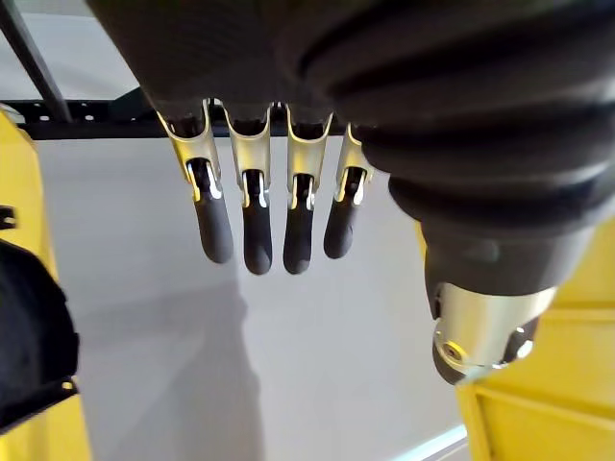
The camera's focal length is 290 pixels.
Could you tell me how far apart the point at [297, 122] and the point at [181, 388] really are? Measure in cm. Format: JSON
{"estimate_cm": 70.5}
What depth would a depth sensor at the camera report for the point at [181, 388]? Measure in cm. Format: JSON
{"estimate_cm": 63.8}
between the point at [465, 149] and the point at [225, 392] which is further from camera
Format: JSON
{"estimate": "point at [225, 392]"}
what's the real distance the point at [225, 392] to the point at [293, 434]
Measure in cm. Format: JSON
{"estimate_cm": 21.0}
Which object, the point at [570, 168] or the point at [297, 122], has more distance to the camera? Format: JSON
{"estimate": "point at [297, 122]"}
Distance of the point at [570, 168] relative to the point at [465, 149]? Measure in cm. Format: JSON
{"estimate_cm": 2.6}
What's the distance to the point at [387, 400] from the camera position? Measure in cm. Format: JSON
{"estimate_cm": 84.3}
